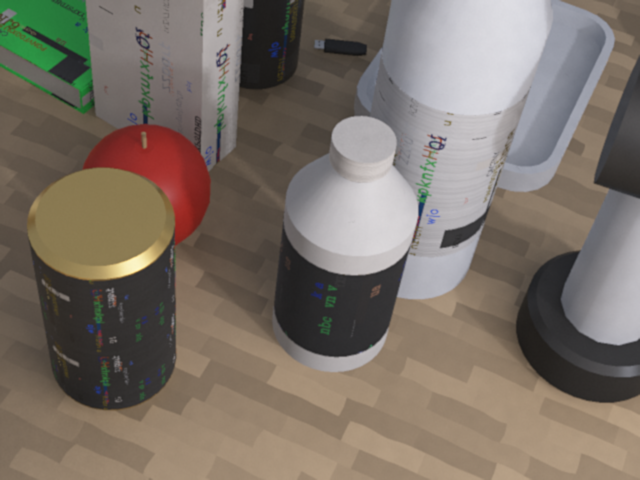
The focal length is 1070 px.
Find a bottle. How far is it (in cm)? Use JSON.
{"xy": [343, 249], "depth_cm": 50.5}
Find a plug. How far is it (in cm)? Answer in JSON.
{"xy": [341, 47], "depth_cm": 74.7}
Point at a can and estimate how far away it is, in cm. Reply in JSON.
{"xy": [106, 285], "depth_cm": 46.9}
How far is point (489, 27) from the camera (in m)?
0.47
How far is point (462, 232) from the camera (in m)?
0.58
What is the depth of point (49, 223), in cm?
47.6
